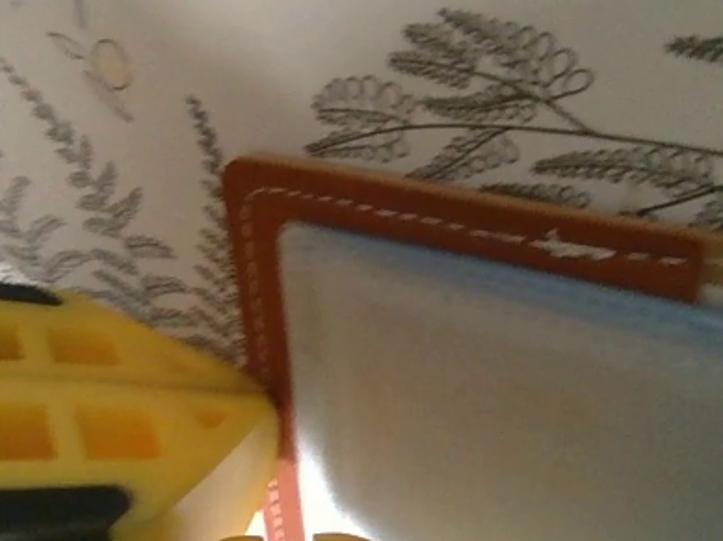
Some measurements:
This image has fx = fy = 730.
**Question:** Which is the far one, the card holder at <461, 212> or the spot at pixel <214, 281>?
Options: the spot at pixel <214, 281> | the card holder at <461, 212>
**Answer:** the spot at pixel <214, 281>

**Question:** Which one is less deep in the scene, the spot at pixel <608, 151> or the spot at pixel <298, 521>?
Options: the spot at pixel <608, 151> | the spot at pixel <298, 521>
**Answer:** the spot at pixel <608, 151>

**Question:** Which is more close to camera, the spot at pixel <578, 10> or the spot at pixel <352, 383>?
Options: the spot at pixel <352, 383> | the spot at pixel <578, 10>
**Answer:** the spot at pixel <578, 10>

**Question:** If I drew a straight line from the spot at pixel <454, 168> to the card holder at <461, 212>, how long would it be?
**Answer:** 0.5 centimeters.

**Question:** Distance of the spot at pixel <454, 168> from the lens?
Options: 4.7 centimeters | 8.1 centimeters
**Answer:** 8.1 centimeters

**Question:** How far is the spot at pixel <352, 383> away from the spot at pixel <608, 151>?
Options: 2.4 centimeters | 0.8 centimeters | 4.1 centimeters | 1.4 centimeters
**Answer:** 4.1 centimeters

